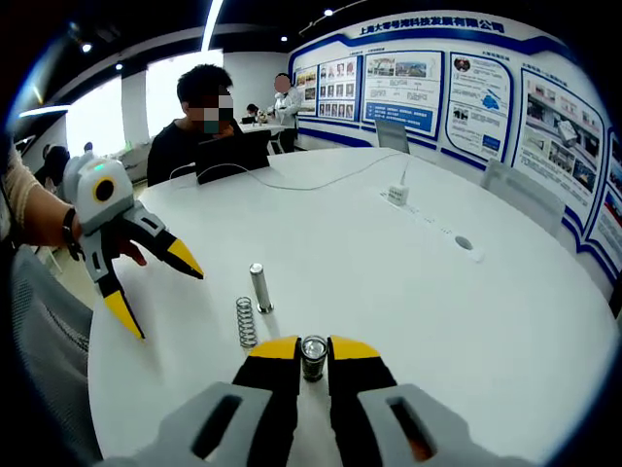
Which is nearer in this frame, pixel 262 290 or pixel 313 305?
pixel 262 290

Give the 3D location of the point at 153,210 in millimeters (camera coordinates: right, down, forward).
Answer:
(-392, -73, 380)

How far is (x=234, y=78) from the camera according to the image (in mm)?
3076

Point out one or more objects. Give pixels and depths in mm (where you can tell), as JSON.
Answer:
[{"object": "loose spring", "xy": [245, 322], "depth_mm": 180}, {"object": "person", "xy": [199, 127]}]

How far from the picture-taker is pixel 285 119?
2.204 meters

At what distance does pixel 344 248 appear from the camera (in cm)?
28.2

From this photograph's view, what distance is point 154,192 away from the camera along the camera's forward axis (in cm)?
48.5

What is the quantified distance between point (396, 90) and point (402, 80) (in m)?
0.177

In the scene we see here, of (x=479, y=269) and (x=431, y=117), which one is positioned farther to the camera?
(x=431, y=117)

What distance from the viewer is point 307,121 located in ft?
11.853

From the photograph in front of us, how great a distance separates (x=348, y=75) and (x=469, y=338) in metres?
3.339

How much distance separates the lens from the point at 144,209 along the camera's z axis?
0.595 feet

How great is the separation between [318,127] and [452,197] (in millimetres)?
3544

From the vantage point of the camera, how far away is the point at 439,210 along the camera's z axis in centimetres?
40.1

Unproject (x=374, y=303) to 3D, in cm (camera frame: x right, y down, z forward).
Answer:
(6.4, 6.7, 20.7)

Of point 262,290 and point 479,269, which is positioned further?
point 479,269

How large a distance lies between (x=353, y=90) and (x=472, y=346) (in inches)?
125.95

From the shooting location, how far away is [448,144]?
61.87 inches
